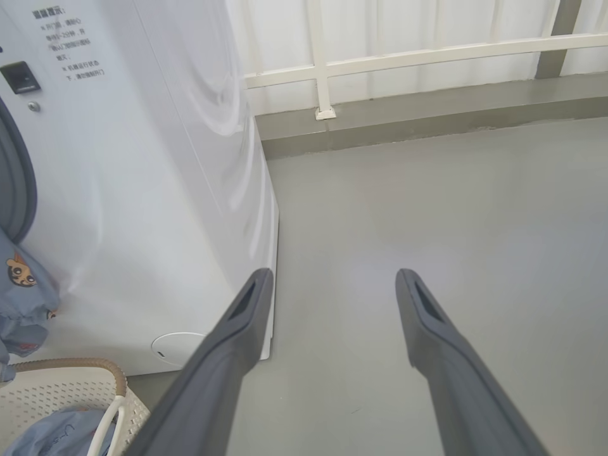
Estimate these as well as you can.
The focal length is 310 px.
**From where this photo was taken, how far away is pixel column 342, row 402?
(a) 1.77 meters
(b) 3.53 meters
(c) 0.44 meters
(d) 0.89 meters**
c

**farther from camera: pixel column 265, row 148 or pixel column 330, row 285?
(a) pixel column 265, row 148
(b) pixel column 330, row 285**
a

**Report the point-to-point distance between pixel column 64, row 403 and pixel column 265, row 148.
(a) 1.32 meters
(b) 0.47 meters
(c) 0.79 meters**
c

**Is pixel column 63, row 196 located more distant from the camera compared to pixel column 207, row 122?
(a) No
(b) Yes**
a

